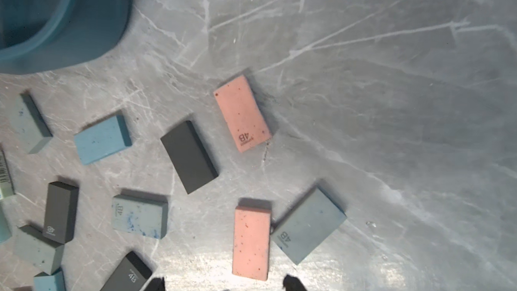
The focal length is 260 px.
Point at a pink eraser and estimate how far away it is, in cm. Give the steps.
Position in the image: (242, 115)
Edges: (225, 120), (257, 106)
Size in pixels = √((257 - 225)² + (120 - 106)²) = 35 px
Physical size ≈ 2.4 cm
Depth = focal length · physical size / size in pixels = 260 · 2.4 / 35 = 17.8 cm
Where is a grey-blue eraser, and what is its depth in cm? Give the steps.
Position in the image: (316, 218)
Edges: (283, 250), (332, 201)
Size in pixels = √((332 - 283)² + (250 - 201)²) = 69 px
Physical size ≈ 4.4 cm
Depth = focal length · physical size / size in pixels = 260 · 4.4 / 69 = 16.6 cm
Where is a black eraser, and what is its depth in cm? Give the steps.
Position in the image: (196, 171)
Edges: (174, 128), (203, 185)
Size in pixels = √((203 - 174)² + (185 - 128)²) = 64 px
Physical size ≈ 4.4 cm
Depth = focal length · physical size / size in pixels = 260 · 4.4 / 64 = 17.9 cm
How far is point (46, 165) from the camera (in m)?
0.234
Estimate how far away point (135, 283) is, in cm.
20.4
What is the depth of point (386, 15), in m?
0.160
